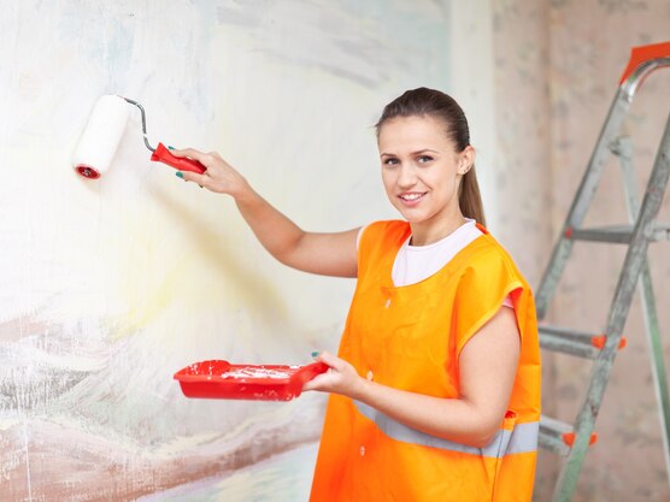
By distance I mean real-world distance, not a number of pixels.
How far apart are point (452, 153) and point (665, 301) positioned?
56.6 inches

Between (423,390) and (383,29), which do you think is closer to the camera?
(423,390)

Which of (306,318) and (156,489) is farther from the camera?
(306,318)

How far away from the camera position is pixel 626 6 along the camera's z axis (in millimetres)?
2707

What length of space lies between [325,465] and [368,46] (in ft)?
3.59

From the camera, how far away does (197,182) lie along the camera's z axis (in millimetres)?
1598

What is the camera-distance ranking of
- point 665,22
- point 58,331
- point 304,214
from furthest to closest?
point 665,22, point 304,214, point 58,331

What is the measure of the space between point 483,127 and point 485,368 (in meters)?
1.34

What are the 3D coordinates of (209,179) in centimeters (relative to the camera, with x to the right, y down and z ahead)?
(-25, -14, 160)

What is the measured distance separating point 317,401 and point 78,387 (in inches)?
28.1

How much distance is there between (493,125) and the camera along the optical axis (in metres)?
2.61

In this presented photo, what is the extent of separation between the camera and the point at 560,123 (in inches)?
113

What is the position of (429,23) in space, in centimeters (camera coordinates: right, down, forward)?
(27, -66, 236)

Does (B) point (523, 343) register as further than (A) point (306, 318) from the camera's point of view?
No

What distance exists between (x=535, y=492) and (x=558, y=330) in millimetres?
929

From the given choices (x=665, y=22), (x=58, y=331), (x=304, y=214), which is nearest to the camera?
(x=58, y=331)

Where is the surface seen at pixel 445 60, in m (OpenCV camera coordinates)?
(0.33, -0.57, 2.43)

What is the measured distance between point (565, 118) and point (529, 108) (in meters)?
0.17

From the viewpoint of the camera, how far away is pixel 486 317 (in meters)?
1.39

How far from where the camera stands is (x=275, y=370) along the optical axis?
1388mm

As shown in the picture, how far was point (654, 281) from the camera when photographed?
265 centimetres

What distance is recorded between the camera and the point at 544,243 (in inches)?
114

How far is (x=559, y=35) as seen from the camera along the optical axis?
9.40 ft
